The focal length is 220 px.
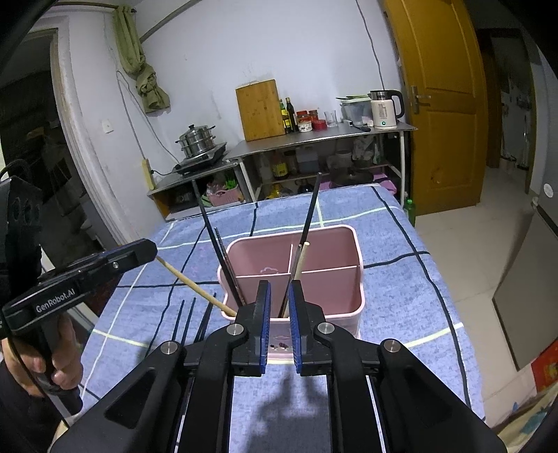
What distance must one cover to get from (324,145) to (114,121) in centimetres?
154.0

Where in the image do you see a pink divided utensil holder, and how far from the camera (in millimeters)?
(328, 244), 244 millimeters

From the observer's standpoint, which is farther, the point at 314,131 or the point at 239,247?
the point at 314,131

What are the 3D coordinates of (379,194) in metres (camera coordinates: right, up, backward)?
(0.264, 0.102, -0.503)

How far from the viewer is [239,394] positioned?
0.223 metres

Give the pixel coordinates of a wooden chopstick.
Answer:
[190,281]

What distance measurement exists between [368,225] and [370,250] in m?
0.074

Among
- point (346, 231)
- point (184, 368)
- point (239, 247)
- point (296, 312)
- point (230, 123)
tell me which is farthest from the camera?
point (230, 123)

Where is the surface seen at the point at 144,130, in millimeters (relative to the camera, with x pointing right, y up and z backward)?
(-1031, 805, -1288)

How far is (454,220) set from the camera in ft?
4.089

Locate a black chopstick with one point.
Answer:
[311, 209]

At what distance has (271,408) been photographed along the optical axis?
200 millimetres

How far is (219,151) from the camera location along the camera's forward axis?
137.4cm

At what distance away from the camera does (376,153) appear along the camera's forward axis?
136.6cm

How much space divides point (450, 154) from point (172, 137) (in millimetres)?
2229

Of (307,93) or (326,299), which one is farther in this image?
(307,93)

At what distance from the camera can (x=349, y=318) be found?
0.584 feet

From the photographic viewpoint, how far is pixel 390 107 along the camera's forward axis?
0.929m

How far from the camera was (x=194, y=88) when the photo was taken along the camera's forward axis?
132.4cm

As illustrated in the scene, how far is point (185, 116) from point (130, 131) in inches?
19.47
